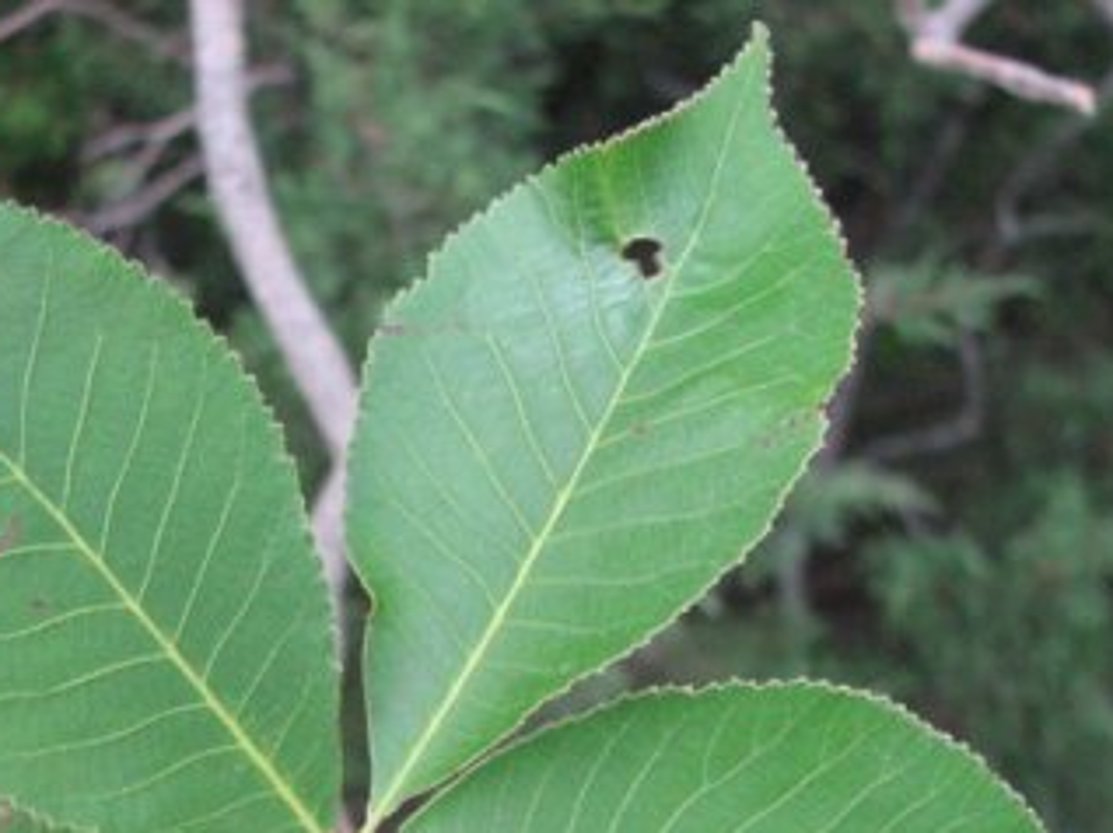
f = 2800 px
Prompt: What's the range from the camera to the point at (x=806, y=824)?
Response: The camera is 43 centimetres from the point at (x=806, y=824).

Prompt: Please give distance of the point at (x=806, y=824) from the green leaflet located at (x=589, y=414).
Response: Straight line: 7 centimetres.

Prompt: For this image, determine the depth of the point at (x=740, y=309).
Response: It's 43 centimetres away.

